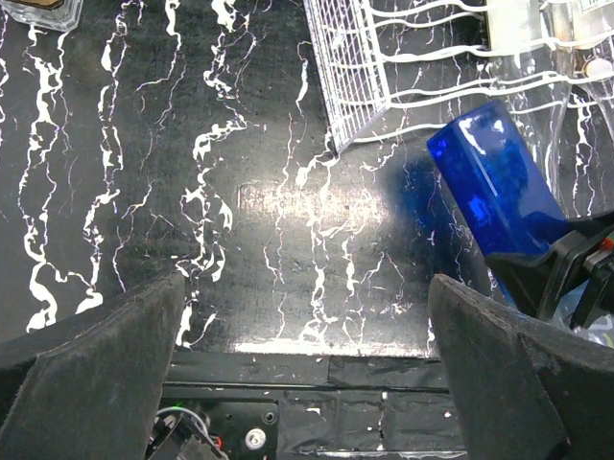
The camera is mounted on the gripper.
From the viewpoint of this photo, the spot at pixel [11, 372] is 2.6 in away.
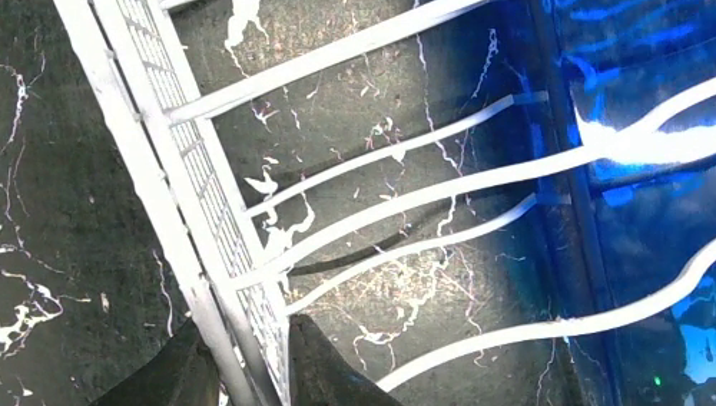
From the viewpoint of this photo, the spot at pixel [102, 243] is 9.8 in away.
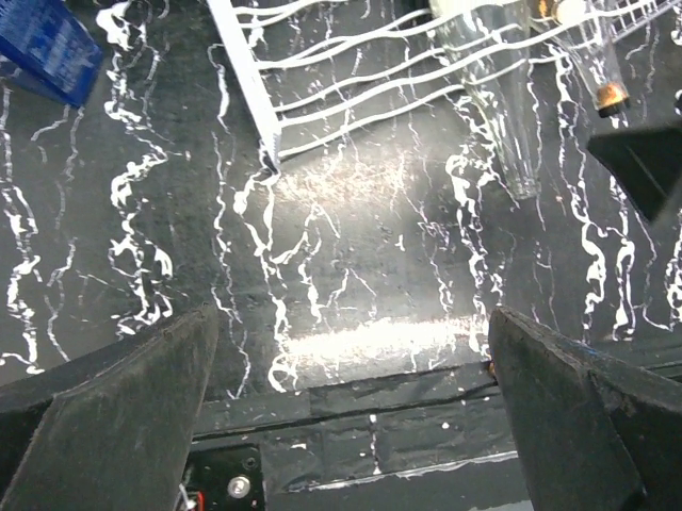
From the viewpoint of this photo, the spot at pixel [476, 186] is 18.6 in away.
